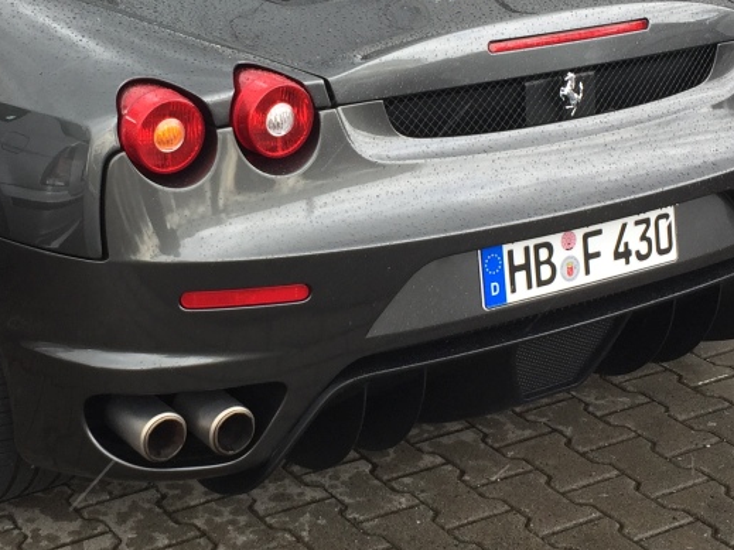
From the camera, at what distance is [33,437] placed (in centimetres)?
276

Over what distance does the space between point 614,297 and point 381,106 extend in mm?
655

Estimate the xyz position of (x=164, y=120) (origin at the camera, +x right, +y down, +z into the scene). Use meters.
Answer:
(-0.34, -0.26, 2.47)

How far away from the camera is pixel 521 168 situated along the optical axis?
2767mm

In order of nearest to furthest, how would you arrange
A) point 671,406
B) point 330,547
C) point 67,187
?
point 67,187 → point 330,547 → point 671,406

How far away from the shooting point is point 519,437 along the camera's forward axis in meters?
3.62

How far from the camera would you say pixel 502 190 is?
272cm

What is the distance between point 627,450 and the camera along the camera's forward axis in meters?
3.58

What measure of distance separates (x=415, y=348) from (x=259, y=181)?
450 mm

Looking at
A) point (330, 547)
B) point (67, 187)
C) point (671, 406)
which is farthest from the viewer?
point (671, 406)

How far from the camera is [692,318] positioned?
127 inches

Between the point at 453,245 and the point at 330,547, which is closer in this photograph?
the point at 453,245

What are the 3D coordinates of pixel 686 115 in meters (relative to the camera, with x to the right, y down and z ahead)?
(0.65, -0.33, 3.05)

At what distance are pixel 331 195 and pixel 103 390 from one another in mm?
522

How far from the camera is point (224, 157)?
99.3 inches

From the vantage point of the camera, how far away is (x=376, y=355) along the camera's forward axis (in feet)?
8.87

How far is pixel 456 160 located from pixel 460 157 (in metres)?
0.01

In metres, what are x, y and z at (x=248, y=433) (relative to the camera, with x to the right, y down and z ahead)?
(-0.21, 0.28, 2.66)

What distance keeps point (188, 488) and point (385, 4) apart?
3.93ft

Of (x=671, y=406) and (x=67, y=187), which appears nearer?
(x=67, y=187)

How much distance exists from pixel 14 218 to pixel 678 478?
1.67 m

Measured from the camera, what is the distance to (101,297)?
2.53m

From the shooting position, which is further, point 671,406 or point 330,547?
point 671,406
